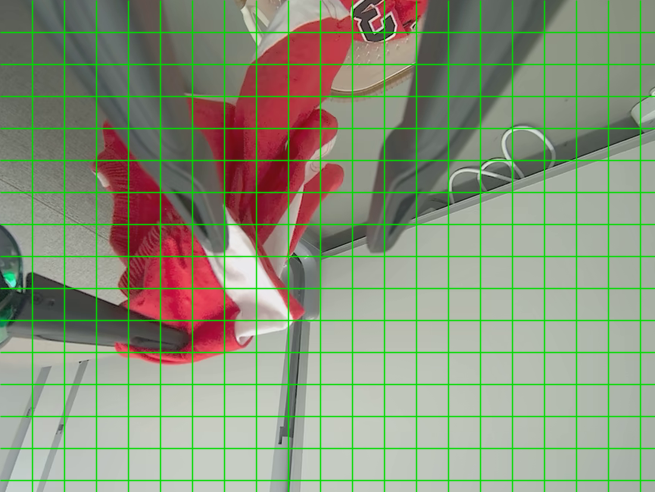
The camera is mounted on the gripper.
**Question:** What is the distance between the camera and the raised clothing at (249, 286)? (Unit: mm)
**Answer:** Approximately 178 mm

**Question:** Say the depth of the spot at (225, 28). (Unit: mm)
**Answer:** Approximately 552 mm

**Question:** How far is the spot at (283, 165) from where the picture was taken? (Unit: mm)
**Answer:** Approximately 220 mm

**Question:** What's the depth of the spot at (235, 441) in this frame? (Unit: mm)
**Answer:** Approximately 794 mm

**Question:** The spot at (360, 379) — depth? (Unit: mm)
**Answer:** Approximately 707 mm

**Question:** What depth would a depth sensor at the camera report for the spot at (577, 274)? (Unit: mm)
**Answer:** Approximately 591 mm

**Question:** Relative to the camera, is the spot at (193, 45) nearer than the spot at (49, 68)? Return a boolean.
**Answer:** False

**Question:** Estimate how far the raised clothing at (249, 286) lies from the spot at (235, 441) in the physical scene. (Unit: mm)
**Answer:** Approximately 766 mm

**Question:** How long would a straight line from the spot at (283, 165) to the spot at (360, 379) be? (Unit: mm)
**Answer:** Approximately 581 mm

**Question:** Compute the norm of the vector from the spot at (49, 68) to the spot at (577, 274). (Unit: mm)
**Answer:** Approximately 747 mm

